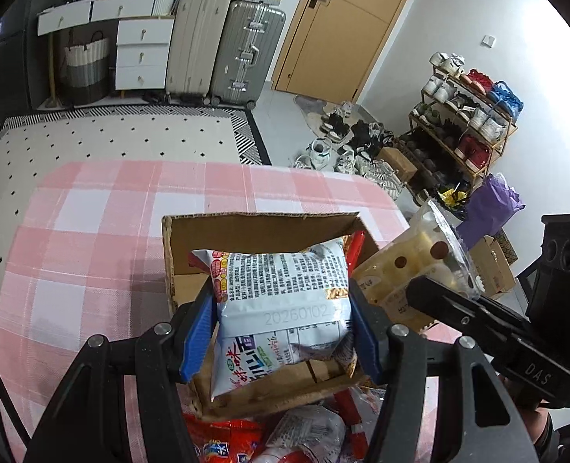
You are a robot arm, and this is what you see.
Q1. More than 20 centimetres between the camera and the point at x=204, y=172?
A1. Yes

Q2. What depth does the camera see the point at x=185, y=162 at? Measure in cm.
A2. It's about 39.4 centimetres away.

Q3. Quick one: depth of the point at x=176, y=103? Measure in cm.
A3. That's 131.9 centimetres.

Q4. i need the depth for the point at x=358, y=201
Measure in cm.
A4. Roughly 47.9 centimetres.

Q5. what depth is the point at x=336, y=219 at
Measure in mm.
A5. I'd say 266 millimetres.

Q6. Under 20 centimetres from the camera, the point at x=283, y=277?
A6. Yes

